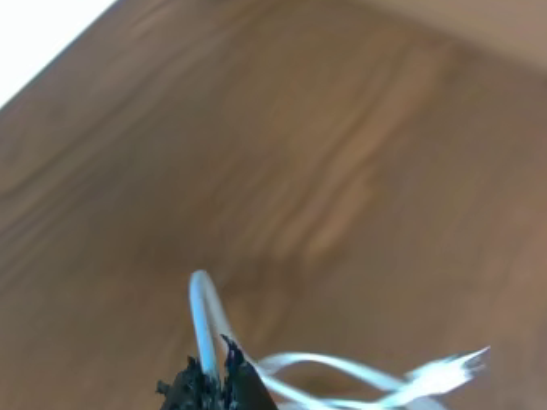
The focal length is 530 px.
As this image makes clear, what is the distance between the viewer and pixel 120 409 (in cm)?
36.7

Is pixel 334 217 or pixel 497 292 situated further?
pixel 334 217

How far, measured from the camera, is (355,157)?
462 mm

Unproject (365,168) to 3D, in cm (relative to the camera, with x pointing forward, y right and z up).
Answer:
(45.6, 7.5, 3.0)

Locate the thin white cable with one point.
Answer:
[205,312]

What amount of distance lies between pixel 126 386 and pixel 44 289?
111mm

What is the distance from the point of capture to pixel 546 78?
49.0cm

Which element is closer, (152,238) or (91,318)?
(91,318)

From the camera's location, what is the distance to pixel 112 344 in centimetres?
38.9

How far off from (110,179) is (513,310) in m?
0.34

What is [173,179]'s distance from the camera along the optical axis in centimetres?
45.8

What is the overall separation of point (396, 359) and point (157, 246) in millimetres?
203

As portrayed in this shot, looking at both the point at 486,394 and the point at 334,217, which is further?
the point at 334,217

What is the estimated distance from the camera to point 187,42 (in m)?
0.53

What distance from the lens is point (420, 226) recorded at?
42.9 centimetres

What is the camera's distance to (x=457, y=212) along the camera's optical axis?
1.421ft

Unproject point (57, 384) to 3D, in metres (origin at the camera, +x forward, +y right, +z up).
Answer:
(0.375, -0.165, -0.137)

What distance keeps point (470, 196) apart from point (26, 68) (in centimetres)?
43.4
